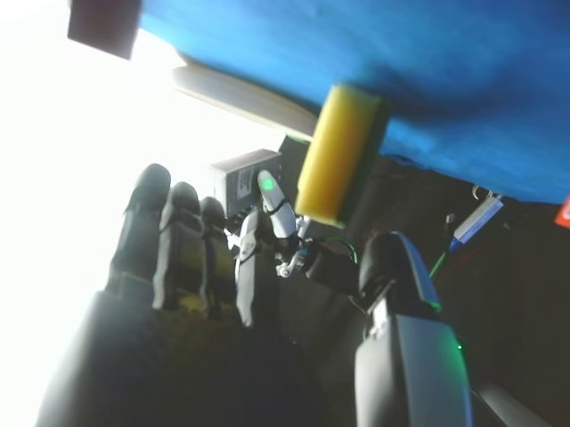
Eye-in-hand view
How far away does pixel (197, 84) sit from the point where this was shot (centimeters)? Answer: 24.5 cm
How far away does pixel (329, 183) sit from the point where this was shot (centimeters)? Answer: 14.6 cm
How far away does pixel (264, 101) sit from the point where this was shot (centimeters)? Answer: 25.1 cm
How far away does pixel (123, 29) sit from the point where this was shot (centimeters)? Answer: 13.6 cm
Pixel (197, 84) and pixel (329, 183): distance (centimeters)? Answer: 17.0 cm
